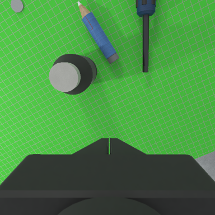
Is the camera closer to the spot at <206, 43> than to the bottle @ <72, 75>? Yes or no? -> no
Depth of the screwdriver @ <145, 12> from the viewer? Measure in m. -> approximately 0.212 m
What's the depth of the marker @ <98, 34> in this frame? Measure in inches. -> approximately 8.9 in
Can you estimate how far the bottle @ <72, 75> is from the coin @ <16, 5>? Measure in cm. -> approximately 17.3 cm
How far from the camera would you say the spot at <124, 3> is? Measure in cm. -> approximately 23.0 cm
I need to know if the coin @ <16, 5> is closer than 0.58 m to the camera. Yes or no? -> yes
